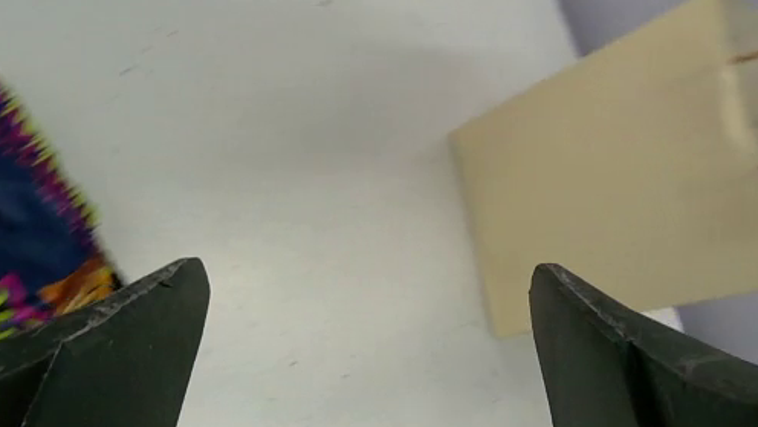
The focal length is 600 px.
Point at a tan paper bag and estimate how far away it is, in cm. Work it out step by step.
Location: (618, 172)
Opposite edges: (624, 37), (681, 303)
Size in pixels = sqrt((681 - 624)**2 + (303 - 37)**2) = 272 px
Physical size ~ 19.8 cm
Depth = focal length * physical size / size in pixels = 600 * 19.8 / 272 = 43.7 cm
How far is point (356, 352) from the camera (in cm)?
47.4
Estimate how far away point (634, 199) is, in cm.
44.1
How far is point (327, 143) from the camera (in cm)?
51.9
